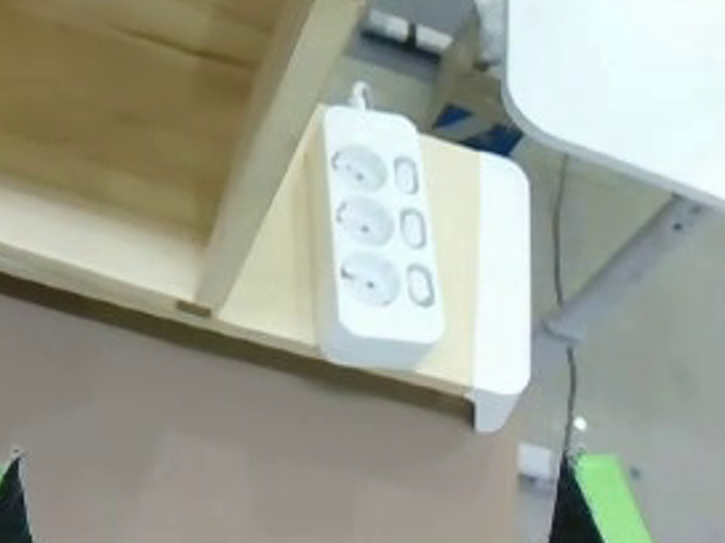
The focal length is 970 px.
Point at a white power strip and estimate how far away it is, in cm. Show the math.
Location: (377, 259)
Edges: (316, 241), (430, 234)
Apparent span = √((430 - 316)² + (241 - 234)²) = 114 px
True span ≈ 7.4 cm
Depth = focal length · true span / apparent span = 970 · 7.4 / 114 = 63.0 cm
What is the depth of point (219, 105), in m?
0.644
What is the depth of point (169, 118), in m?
0.628
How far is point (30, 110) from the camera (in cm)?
60.5
